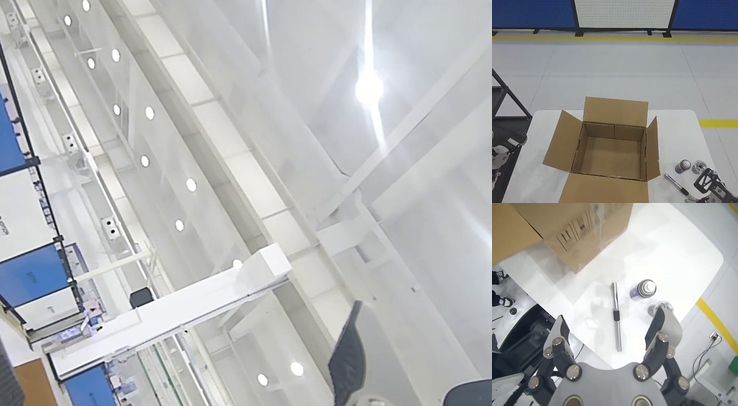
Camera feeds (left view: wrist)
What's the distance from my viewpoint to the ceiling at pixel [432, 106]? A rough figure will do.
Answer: 4.9 m
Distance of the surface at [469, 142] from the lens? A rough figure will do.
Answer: 4.8 m
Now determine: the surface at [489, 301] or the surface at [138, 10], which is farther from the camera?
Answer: the surface at [138, 10]
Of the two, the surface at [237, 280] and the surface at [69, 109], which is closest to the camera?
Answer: the surface at [237, 280]
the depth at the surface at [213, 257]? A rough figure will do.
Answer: 7.9 m
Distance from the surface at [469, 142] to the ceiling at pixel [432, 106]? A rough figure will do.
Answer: 0.6 m
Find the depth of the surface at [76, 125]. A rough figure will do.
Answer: 8.5 m
